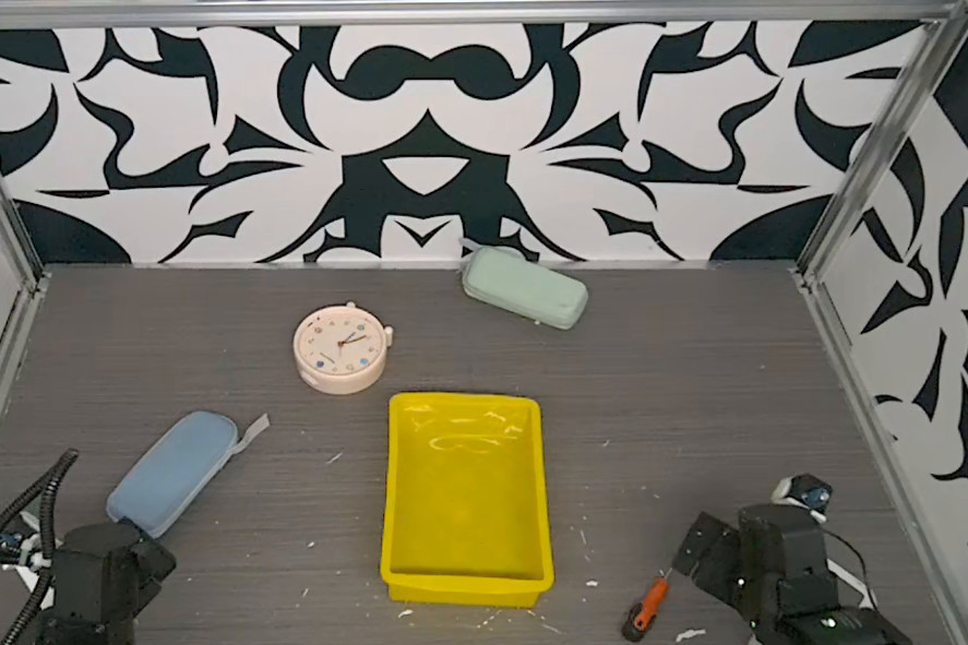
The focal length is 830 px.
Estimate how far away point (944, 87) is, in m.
1.012
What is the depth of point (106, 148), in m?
1.120
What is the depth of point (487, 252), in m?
1.219
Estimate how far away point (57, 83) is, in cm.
104.7
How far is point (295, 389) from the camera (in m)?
1.090
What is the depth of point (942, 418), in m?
1.008
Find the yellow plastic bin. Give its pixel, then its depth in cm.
(466, 505), 99.4 cm
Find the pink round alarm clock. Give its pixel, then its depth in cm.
(342, 349), 110.2 cm
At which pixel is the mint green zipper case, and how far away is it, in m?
(554, 298), 1.174 m
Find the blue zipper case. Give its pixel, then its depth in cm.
(175, 474), 98.6 cm
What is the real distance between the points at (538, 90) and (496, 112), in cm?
6.2
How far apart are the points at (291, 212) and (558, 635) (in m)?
0.680
